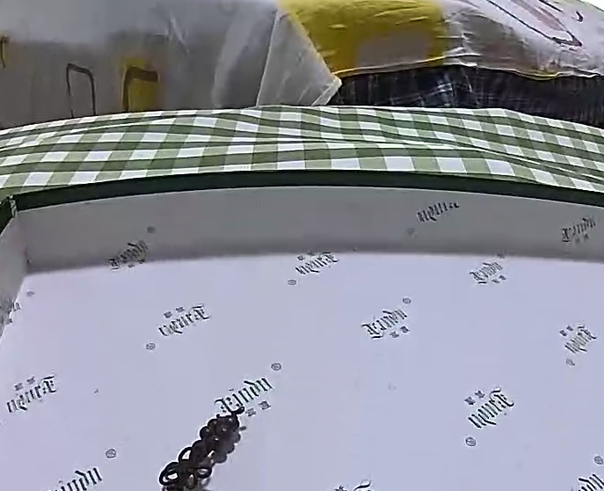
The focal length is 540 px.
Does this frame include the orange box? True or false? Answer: False
